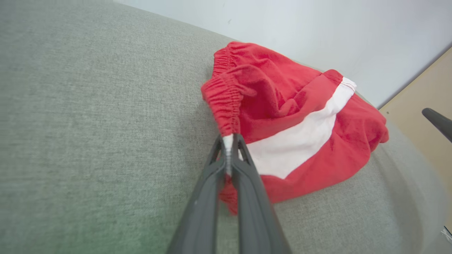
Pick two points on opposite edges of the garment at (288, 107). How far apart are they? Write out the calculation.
Actual span ≈ 18.1 cm
Edges: (240, 42), (343, 180)
Span in the image = √((343 − 240)² + (180 − 42)²) = 172 px
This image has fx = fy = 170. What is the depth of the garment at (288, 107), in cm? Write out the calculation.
Depth = focal length × actual span ÷ span in the image = 170 × 18.1 ÷ 172 = 17.9 cm
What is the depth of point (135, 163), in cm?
10.6
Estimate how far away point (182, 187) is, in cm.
11.0
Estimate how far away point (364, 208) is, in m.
0.172
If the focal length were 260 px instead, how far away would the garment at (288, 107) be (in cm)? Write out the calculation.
Depth = focal length × actual span ÷ span in the image = 260 × 18.1 ÷ 172 = 27.4 cm
